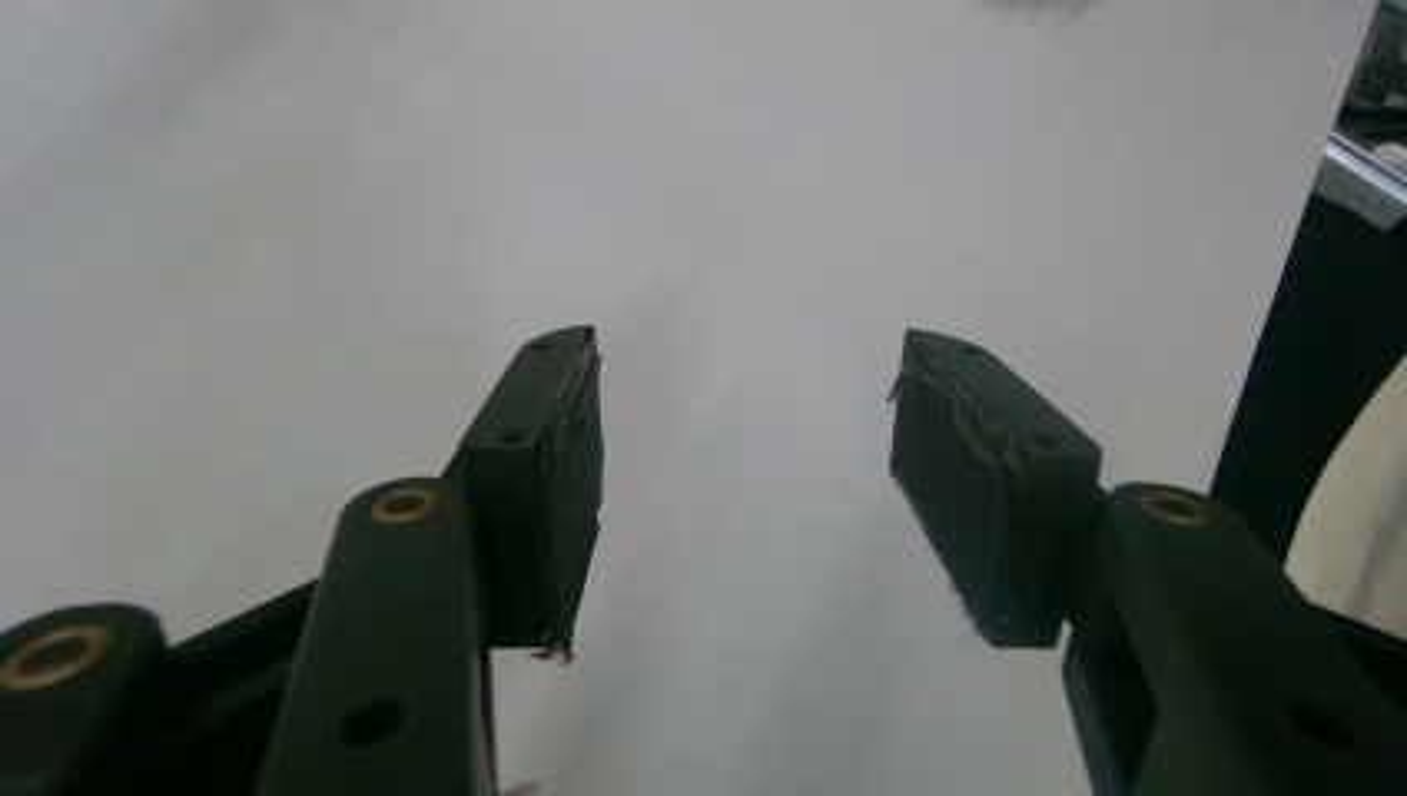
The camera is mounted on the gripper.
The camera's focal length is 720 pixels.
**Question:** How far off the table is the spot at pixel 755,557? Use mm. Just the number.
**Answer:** 0

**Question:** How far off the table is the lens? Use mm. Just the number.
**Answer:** 171

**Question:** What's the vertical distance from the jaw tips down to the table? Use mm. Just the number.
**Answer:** 66

